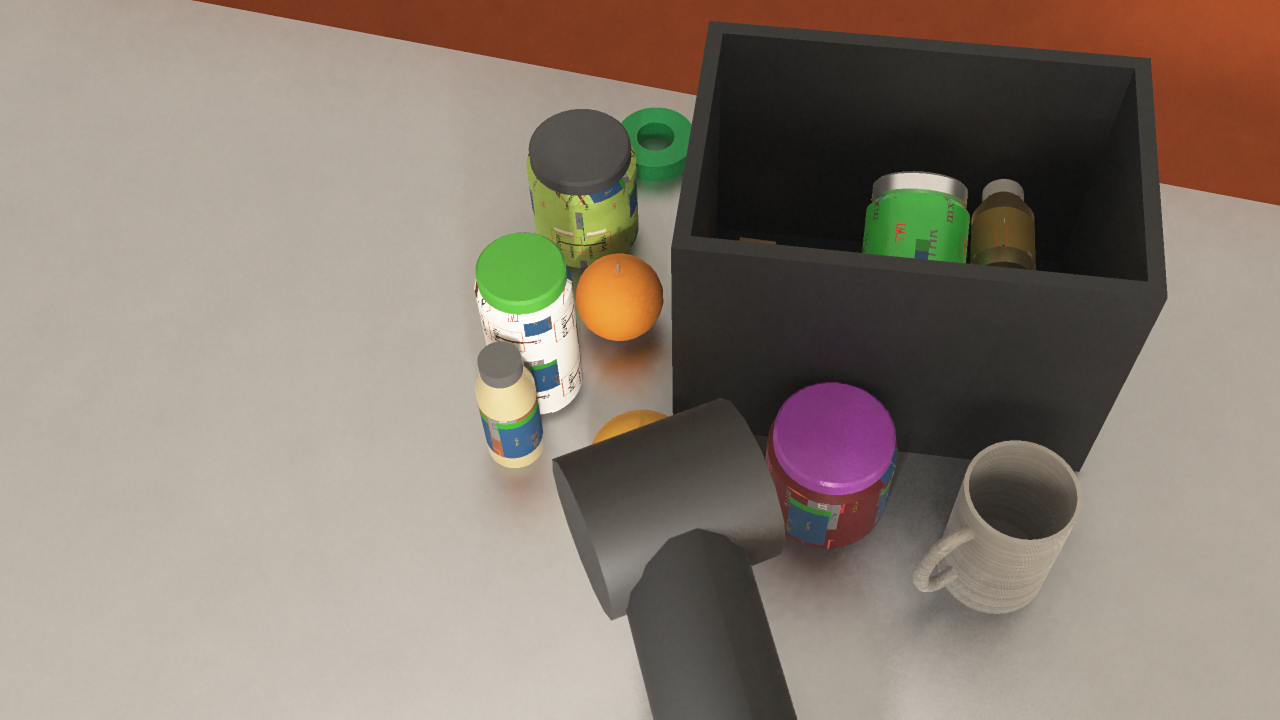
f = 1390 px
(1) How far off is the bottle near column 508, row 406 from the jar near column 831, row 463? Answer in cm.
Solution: 22.4 cm
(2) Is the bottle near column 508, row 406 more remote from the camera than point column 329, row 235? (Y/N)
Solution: N
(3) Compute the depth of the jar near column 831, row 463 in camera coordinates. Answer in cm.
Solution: 91.9 cm
